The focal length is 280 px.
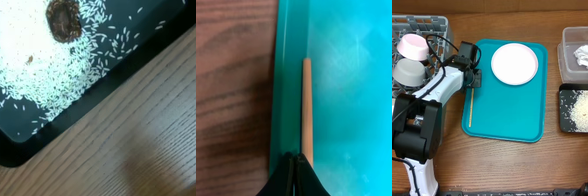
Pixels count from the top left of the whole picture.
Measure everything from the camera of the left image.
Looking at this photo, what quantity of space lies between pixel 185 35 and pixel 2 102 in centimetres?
21.2

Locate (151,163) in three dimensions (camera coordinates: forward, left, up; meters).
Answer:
(0.348, -0.064, -0.079)

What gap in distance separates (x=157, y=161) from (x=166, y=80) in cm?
10.0

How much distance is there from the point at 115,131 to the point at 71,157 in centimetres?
6.4

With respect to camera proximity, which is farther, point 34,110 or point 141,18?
point 34,110

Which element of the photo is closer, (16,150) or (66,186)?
(16,150)

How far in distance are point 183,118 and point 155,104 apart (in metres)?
0.036

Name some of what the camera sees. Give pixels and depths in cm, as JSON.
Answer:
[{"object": "black tray", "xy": [10, 148], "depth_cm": 32.9}]

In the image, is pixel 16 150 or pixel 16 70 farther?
pixel 16 150

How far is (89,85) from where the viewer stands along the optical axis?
1.027ft

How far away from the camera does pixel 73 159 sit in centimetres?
34.6

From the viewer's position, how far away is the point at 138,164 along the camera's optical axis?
1.142ft

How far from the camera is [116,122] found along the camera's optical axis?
331 mm

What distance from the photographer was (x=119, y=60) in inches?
11.99

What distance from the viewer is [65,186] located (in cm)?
35.9

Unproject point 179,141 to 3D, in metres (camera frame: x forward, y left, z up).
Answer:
(0.338, -0.092, -0.050)

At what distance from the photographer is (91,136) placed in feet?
1.103

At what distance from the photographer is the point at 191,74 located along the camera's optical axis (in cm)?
31.3
